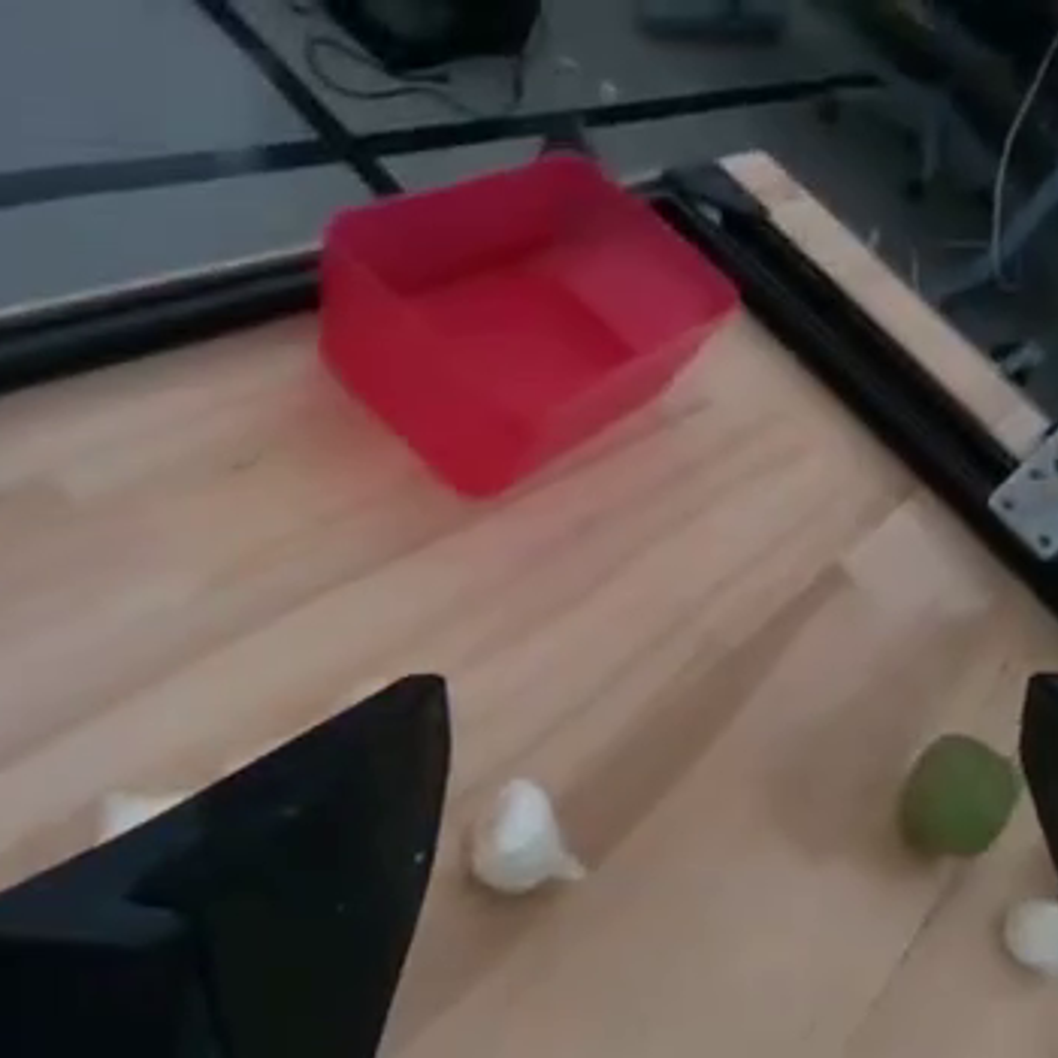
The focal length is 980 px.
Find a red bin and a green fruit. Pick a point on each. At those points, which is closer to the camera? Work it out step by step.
Red bin: pixel (524, 303), depth ~ 53.1 cm
Green fruit: pixel (962, 784), depth ~ 41.6 cm
Depths: 41.6 < 53.1
Closer: green fruit
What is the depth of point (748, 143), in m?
2.77
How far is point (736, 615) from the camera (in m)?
0.47
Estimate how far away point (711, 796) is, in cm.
40.0
